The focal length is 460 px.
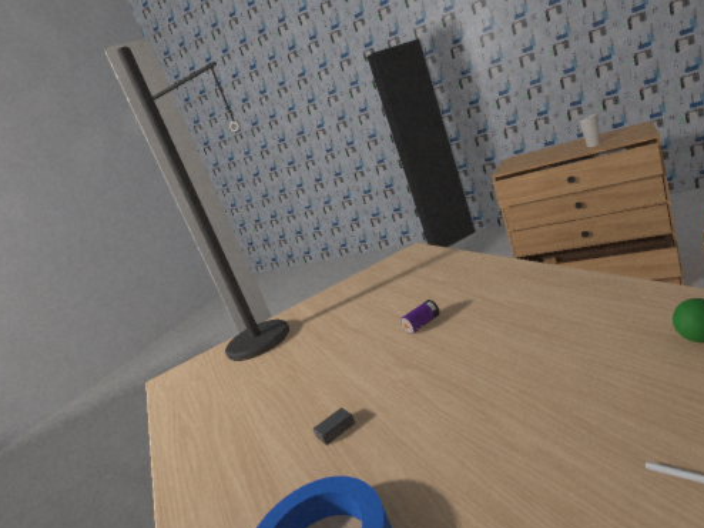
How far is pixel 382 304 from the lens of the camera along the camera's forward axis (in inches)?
29.42

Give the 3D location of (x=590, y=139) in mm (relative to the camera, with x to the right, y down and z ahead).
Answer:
(917, -479, 1737)

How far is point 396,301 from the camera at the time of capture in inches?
29.03

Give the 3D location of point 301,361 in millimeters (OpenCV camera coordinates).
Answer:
(-71, 138, 663)

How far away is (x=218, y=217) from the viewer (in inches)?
61.32

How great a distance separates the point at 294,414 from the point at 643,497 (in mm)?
355

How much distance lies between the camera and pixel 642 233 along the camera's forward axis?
5.631 feet

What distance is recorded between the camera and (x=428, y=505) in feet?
1.176

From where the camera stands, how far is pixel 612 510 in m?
0.301

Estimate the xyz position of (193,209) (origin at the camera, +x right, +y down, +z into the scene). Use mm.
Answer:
(-240, -83, 708)

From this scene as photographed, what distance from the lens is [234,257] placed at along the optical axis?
1596mm

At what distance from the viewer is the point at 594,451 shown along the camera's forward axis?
34.7cm

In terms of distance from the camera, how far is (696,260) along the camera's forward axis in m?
1.908
